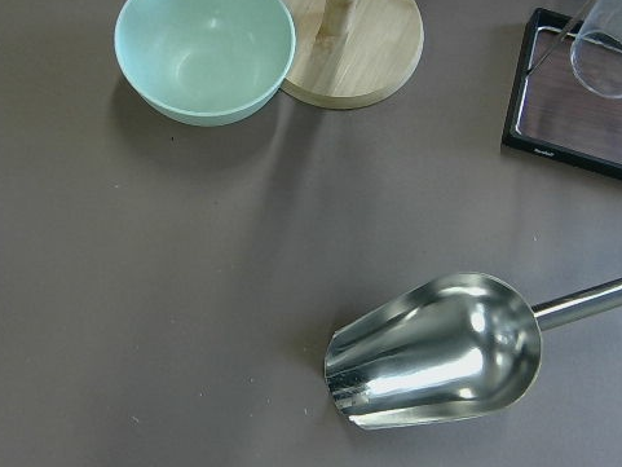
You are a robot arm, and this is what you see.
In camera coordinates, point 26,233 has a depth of 445mm.
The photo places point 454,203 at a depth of 483mm.
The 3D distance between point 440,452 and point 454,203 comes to 189mm.
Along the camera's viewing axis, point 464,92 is 515mm out.
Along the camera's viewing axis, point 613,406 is 447mm out.
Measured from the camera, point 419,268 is 465mm away.
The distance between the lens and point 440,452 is 427mm.
